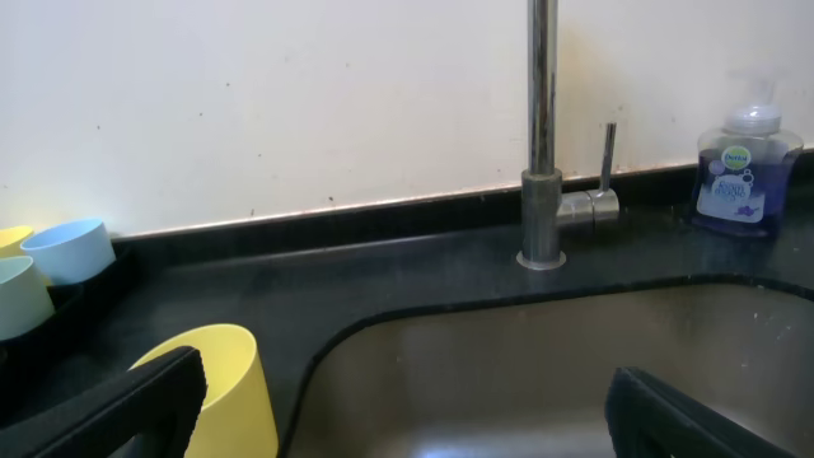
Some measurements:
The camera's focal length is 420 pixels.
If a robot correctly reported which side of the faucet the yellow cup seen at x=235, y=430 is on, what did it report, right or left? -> left
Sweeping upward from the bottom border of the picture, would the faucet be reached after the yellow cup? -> yes
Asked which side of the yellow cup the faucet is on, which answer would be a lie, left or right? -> left
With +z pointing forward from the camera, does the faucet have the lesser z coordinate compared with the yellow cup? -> no
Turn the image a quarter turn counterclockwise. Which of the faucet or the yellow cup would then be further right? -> the yellow cup
